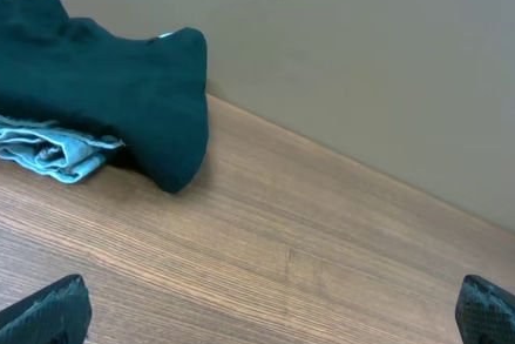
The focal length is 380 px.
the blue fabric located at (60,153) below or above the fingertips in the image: above
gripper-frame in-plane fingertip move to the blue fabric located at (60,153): left: 18.7 centimetres and down: 6.7 centimetres
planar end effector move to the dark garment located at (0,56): left: 23.1 centimetres and up: 1.0 centimetres
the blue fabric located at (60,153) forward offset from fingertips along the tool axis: 22.6 centimetres
